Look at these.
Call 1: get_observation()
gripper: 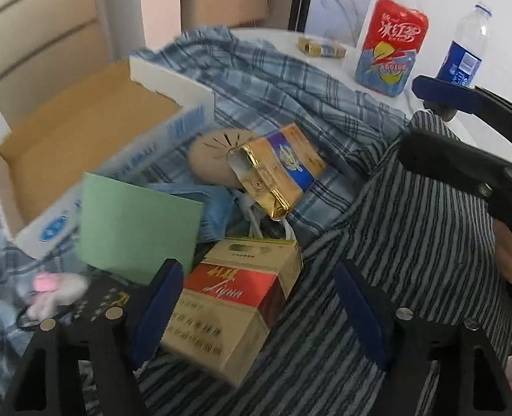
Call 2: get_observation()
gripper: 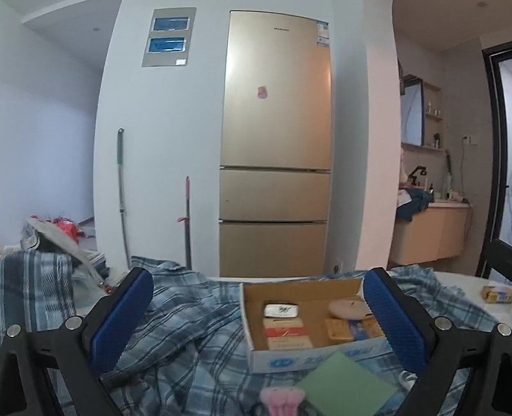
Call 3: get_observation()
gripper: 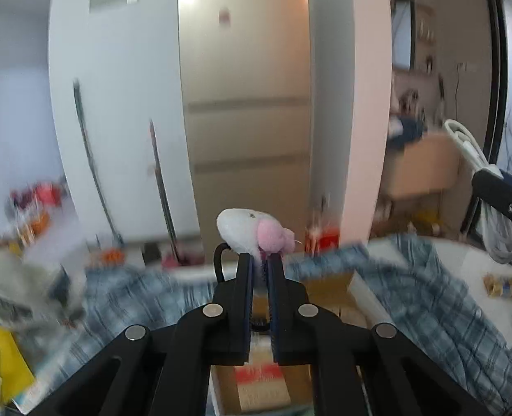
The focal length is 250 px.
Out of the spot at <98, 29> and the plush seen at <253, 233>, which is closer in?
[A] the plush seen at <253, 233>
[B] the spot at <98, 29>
[A]
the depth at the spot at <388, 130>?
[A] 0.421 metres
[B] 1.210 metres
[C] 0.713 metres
[B]
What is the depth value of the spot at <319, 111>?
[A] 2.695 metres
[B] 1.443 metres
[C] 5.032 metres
[B]
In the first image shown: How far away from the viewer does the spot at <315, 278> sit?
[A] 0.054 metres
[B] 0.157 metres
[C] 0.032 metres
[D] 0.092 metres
[B]
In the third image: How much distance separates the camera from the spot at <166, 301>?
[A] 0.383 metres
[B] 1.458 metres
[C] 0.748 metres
[A]
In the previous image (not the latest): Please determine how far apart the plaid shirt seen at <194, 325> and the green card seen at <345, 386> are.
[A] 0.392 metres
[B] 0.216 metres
[B]
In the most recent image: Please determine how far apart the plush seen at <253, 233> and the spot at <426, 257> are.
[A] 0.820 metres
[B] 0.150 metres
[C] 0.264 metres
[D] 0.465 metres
[D]
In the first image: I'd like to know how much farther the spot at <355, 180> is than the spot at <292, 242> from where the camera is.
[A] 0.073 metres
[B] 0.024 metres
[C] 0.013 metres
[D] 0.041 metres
[A]
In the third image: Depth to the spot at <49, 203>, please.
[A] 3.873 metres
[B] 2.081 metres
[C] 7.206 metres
[B]
